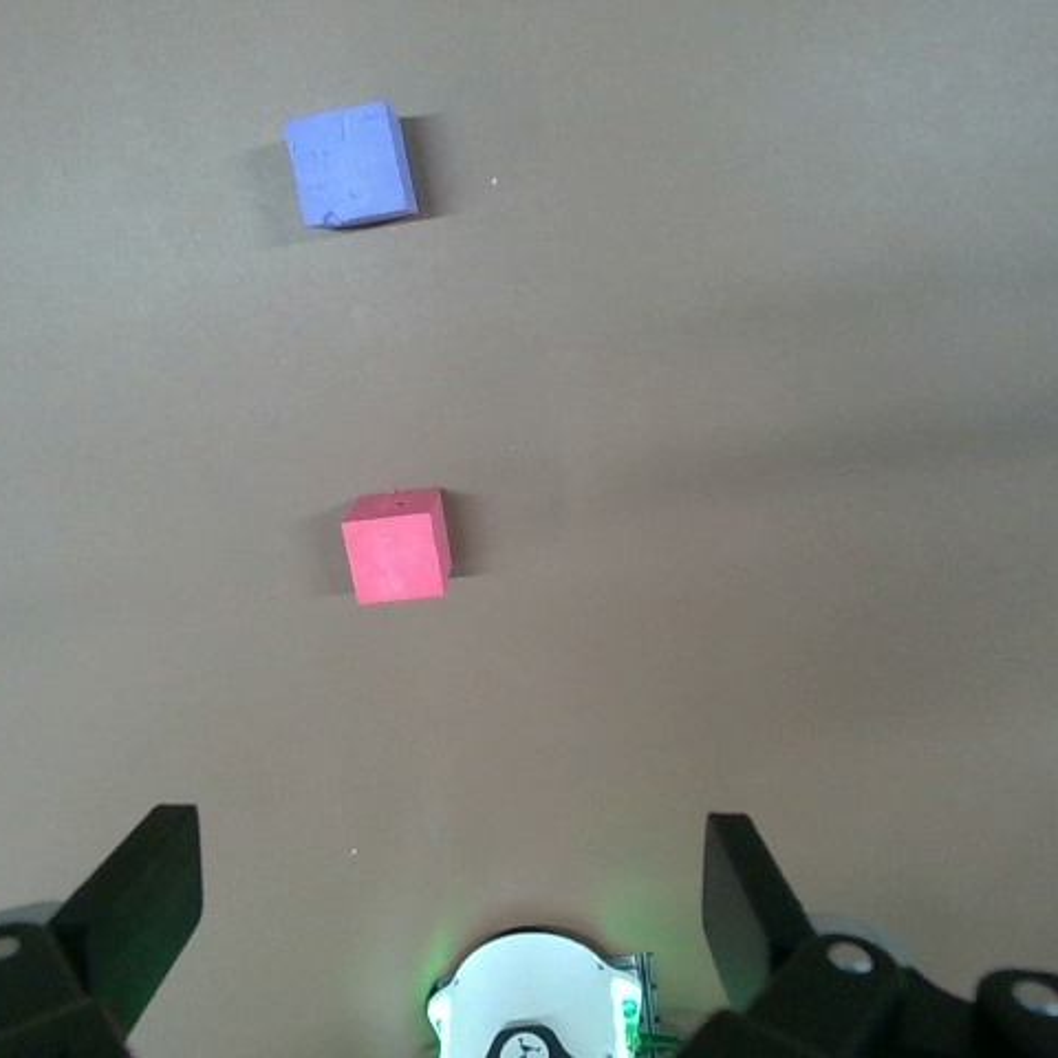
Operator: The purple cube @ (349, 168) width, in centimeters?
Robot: ~7.0 centimetres
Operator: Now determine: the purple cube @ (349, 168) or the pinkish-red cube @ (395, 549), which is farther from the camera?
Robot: the pinkish-red cube
